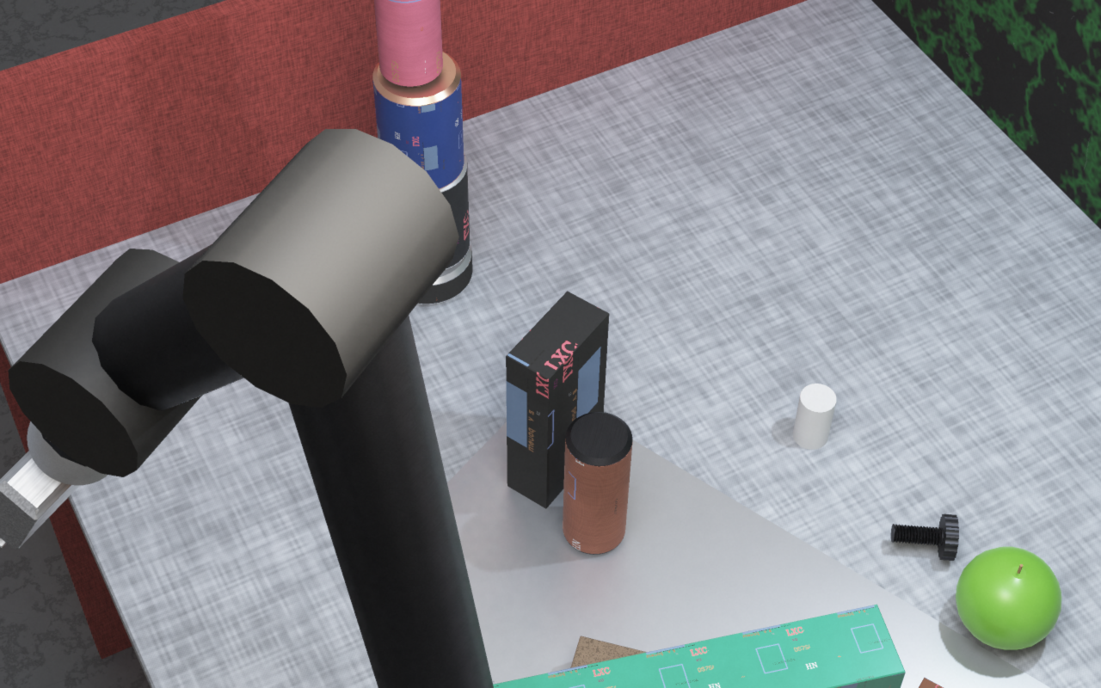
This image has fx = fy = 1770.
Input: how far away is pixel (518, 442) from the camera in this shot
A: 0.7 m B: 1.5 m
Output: B: 1.5 m
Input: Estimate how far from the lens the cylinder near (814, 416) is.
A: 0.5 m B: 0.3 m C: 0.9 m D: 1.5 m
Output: D: 1.5 m
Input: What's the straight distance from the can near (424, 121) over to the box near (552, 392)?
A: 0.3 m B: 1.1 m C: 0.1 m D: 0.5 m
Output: A: 0.3 m
